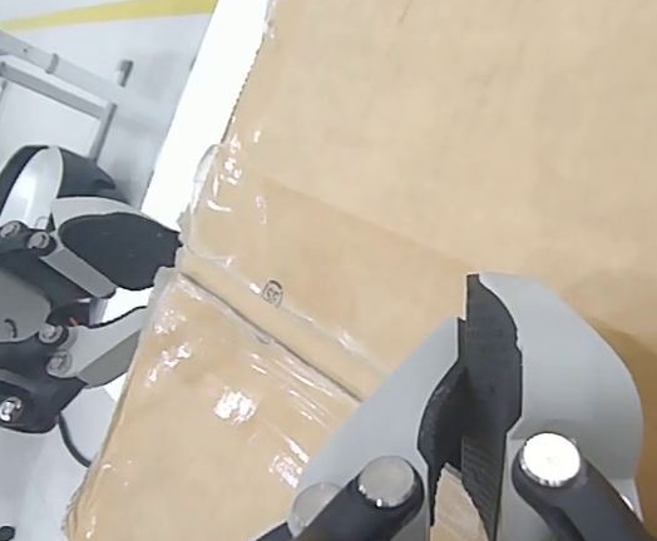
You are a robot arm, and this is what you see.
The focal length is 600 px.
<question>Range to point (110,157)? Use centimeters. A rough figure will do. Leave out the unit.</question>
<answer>263</answer>
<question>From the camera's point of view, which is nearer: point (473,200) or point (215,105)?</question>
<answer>point (473,200)</answer>
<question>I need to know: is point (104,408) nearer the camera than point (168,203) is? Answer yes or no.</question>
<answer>No.</answer>
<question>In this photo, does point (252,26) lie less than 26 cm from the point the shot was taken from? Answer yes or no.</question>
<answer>No.</answer>
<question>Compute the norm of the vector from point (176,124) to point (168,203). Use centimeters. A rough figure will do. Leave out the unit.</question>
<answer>10</answer>
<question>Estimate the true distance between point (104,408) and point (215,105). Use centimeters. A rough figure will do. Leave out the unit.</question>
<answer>171</answer>
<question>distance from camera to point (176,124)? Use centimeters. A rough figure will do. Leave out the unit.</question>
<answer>71</answer>
